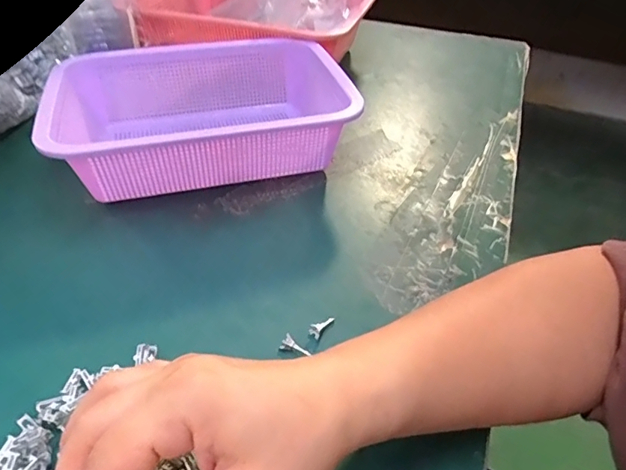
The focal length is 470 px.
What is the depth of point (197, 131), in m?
0.41
